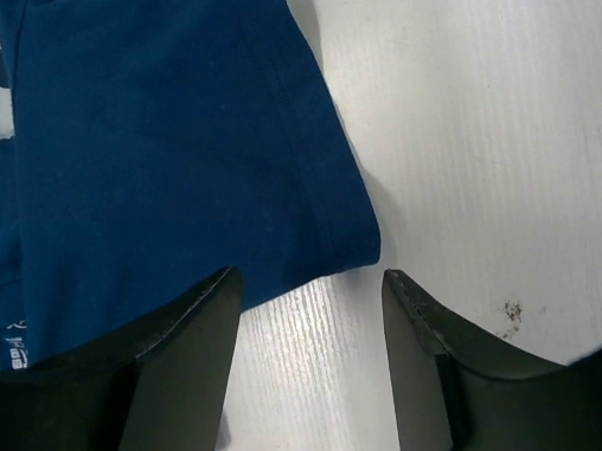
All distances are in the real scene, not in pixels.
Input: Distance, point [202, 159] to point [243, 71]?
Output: 1.7 inches
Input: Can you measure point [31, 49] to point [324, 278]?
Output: 6.9 inches
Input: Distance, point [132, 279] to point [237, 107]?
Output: 3.7 inches
